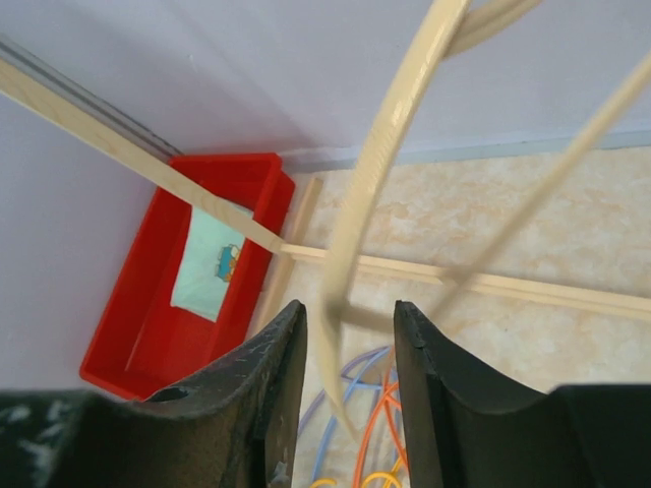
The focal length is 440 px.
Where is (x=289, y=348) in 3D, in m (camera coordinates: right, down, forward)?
(-0.009, 0.026, 0.110)

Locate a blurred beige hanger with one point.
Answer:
(381, 131)

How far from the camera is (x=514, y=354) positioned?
497 mm

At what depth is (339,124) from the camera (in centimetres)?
70.0

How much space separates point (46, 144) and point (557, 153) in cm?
78.6

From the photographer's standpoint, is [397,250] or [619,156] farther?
[397,250]

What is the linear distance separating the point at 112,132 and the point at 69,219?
38.3 cm

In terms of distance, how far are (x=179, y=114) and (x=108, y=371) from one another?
47.2 cm

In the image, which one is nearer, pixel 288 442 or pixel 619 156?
pixel 288 442

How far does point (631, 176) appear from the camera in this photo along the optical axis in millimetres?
499

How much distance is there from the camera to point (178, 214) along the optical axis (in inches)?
35.66

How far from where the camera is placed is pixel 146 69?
2.275 ft

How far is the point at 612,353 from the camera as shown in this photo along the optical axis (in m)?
0.444

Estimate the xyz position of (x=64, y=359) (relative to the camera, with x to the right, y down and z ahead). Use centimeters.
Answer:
(-43.9, 19.6, 78.0)

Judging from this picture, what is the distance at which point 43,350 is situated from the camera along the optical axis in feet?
2.473

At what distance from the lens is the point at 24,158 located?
729mm

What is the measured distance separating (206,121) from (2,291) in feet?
1.354

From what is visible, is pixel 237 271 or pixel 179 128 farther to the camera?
pixel 179 128
